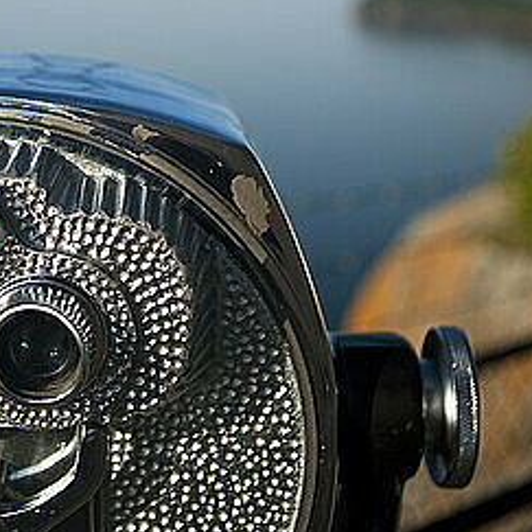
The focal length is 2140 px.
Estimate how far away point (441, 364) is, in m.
0.870
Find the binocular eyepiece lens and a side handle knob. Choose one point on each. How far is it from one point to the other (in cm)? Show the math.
Binocular eyepiece lens: pixel (40, 340), depth ≈ 79.3 cm
Side handle knob: pixel (449, 408), depth ≈ 86.2 cm
Difference across the image ≈ 16.6 cm
Depth difference = 86.2 - 79.3 = 6.9 cm
Total distance = √(difference across the image² + depth difference²) = √(16.6² + 6.9²) = 18.0 cm
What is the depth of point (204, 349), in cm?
79.4
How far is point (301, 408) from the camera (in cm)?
80.7
